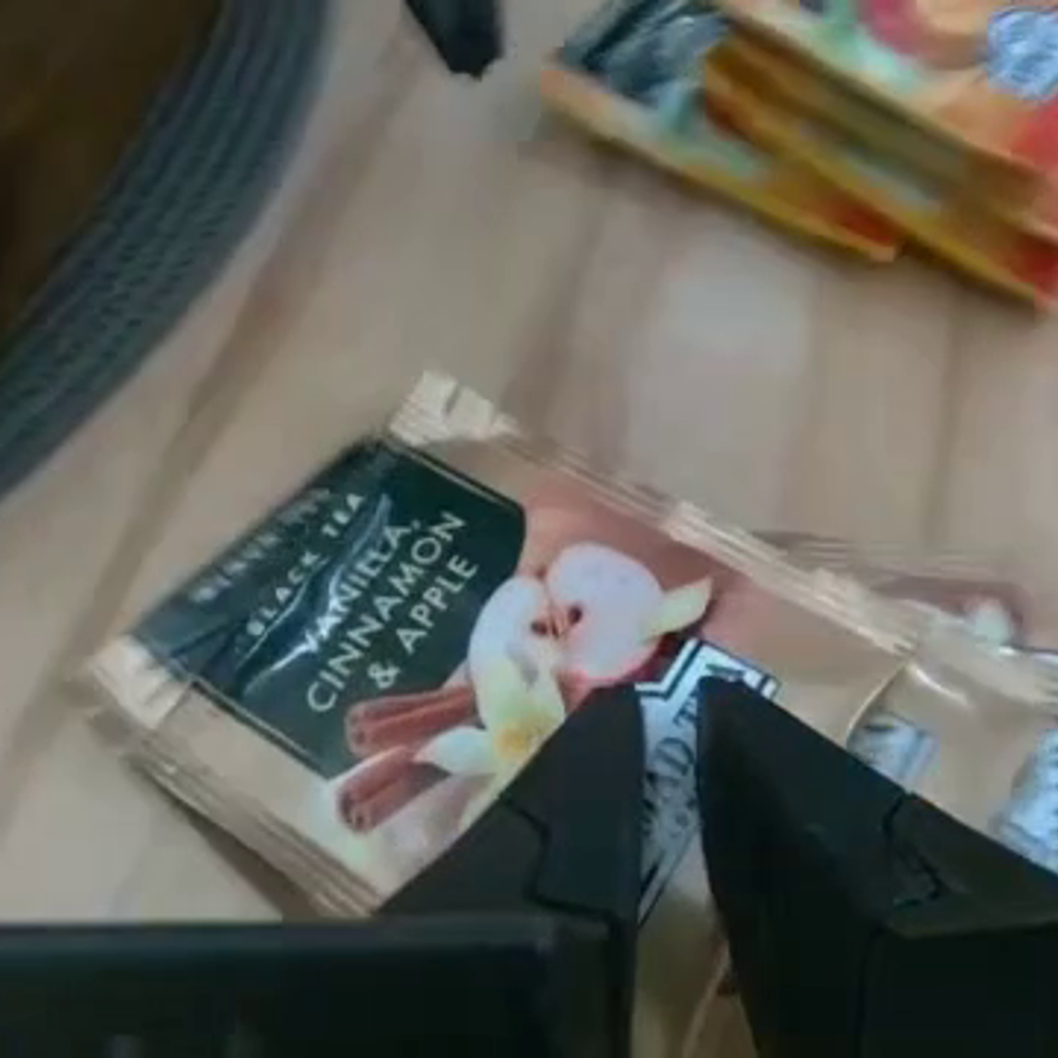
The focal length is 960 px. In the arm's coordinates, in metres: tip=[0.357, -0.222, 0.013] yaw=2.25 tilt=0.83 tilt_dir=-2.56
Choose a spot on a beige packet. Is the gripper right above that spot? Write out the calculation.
Beige packet: at (477, 583)
Spot straight below the gripper: (632, 752)
Gap right in the picture ≈ -0.021 m
Gap up in the picture ≈ 0.020 m
Picture right, in the arm's axes = (cos(yaw), sin(yaw)) = (cos(2.25), sin(2.25)) = (-0.628, 0.778)
Picture up, in the arm's axes = (-sin(yaw), cos(yaw)) = (-0.778, -0.628)
Move = gap right · picture right + gap up · picture up = -0.021 · (-0.628, 0.778) + 0.020 · (-0.778, -0.628) = (-0.002, -0.029) m
Goal = tip + move = (0.357, -0.222) + (-0.002, -0.029) = (0.355, -0.251) m
Length of the move = √((-0.002)² + (-0.029)²) = 0.029 m
Lined up (within 0.02 m)? 0.029 ≥ 0.02, so no
